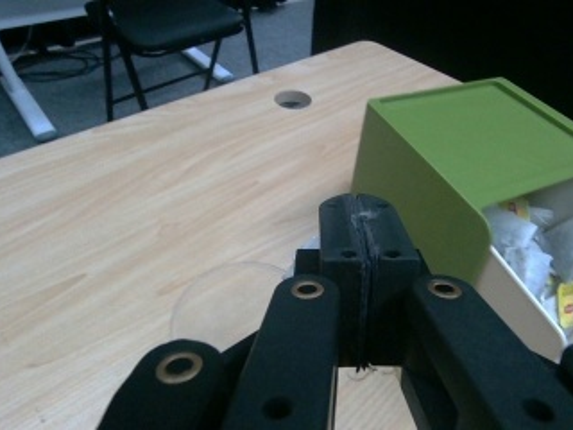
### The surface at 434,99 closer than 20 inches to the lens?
yes

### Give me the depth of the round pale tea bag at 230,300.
8.9 inches

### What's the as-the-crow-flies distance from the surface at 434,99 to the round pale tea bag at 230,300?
8.4 inches

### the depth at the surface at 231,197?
15.3 inches

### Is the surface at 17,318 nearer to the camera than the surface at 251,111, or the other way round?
the surface at 17,318

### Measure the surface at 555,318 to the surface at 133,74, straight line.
44.4 inches

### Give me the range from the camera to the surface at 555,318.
10.5 inches

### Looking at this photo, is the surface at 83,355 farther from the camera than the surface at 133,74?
no

